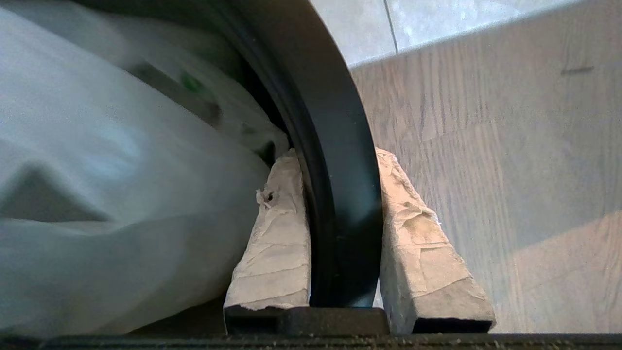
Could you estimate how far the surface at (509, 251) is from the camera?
54 centimetres
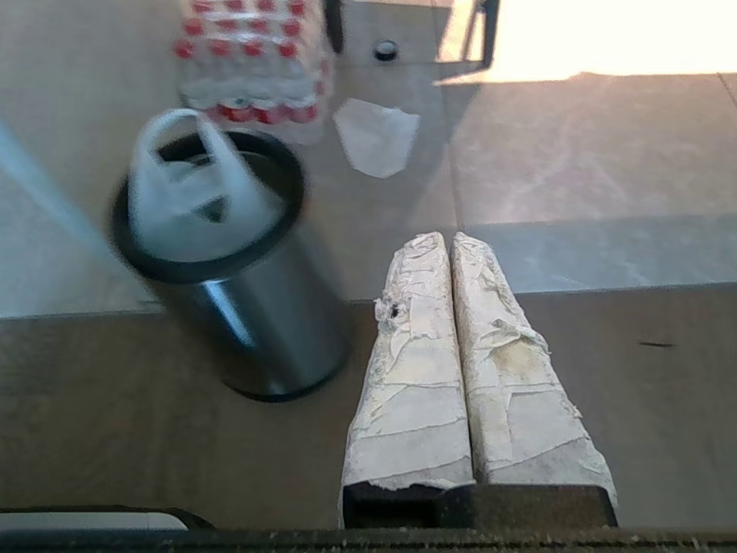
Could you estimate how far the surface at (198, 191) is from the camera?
56 centimetres
